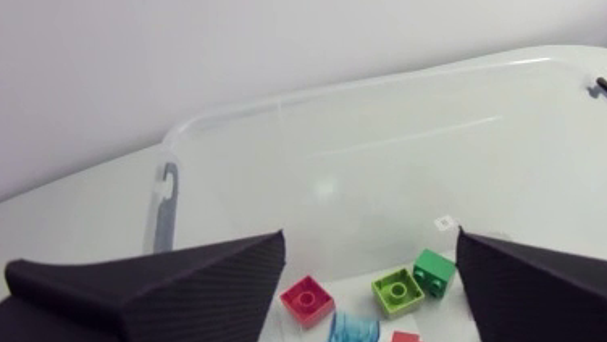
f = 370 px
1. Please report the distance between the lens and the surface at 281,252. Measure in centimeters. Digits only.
10.8
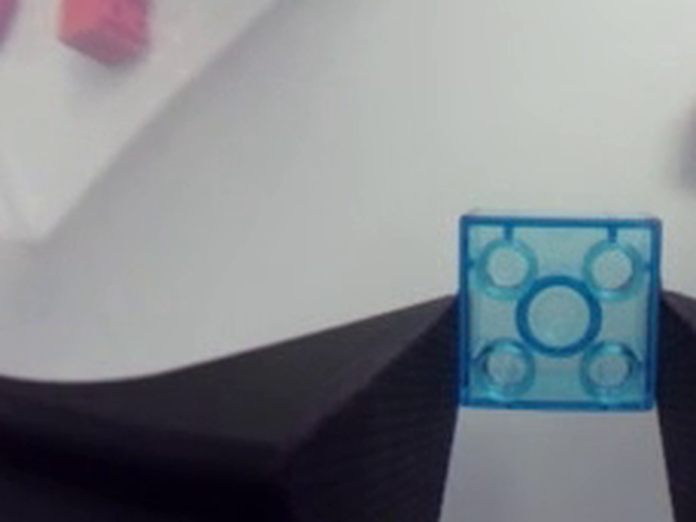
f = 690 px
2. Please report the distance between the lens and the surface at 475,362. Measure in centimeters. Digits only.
11.1
